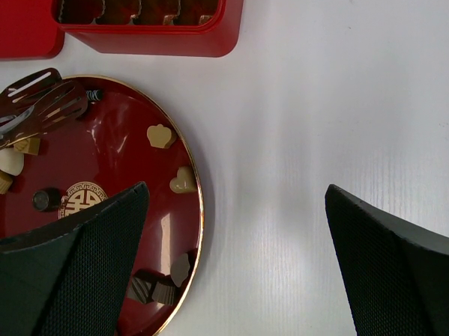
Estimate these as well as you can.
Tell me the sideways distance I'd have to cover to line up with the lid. left 26.3 centimetres
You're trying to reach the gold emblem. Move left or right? left
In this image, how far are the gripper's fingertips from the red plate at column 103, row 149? 23.6 centimetres
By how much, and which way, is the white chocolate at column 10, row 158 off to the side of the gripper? left 26.9 centimetres
